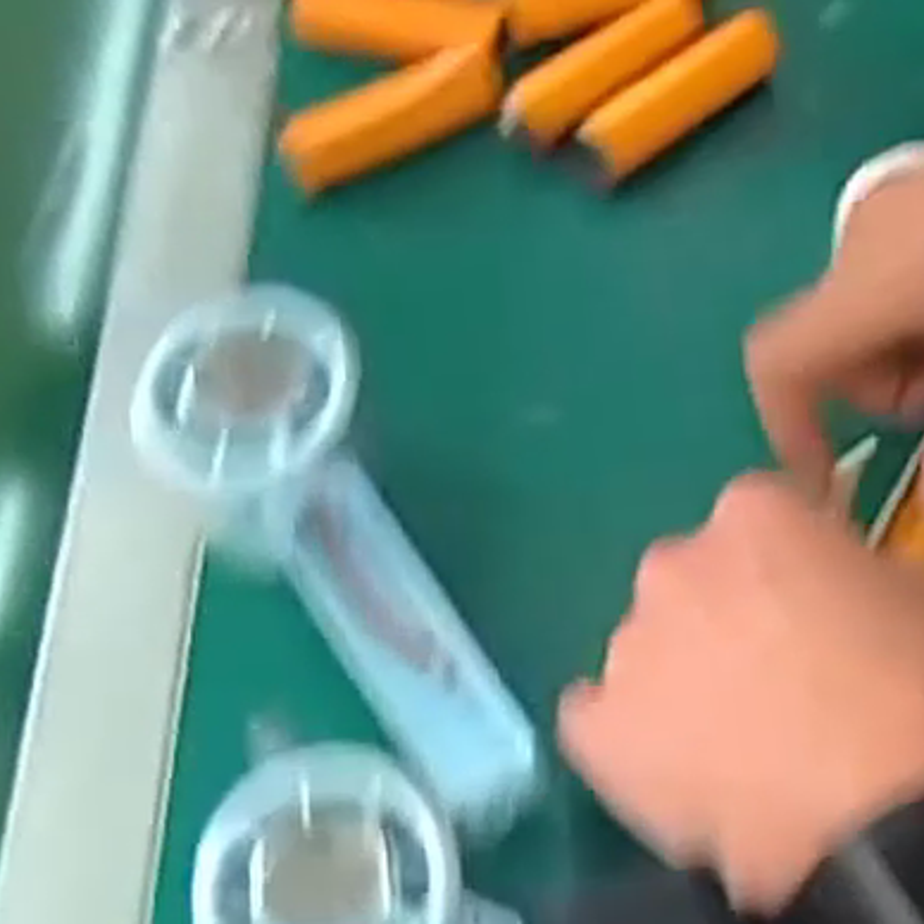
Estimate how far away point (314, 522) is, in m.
0.393
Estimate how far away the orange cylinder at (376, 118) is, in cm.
52.1
